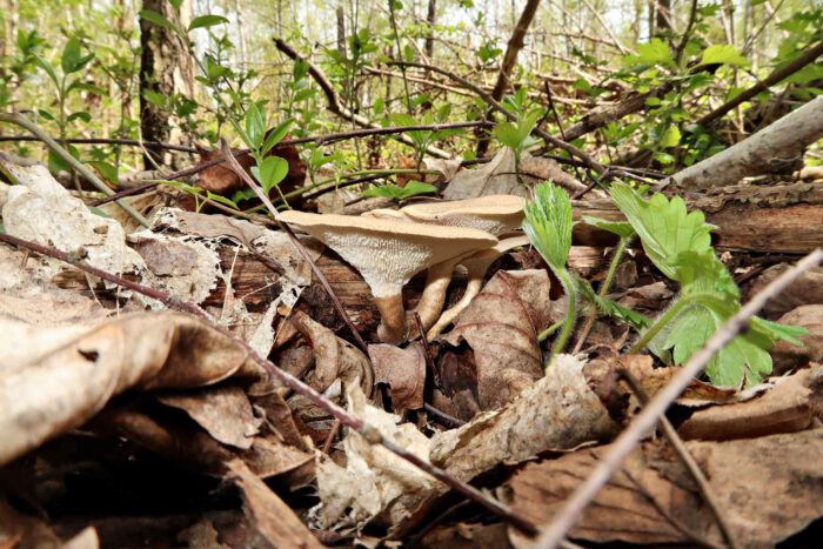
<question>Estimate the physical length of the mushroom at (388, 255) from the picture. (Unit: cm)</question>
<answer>5 centimetres</answer>
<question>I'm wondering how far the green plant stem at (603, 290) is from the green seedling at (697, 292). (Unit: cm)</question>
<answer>3 centimetres</answer>
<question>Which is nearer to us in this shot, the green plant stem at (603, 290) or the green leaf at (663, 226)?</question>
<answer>the green leaf</answer>
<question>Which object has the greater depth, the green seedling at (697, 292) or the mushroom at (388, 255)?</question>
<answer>the mushroom</answer>
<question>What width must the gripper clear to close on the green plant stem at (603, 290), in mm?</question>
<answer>2 millimetres</answer>
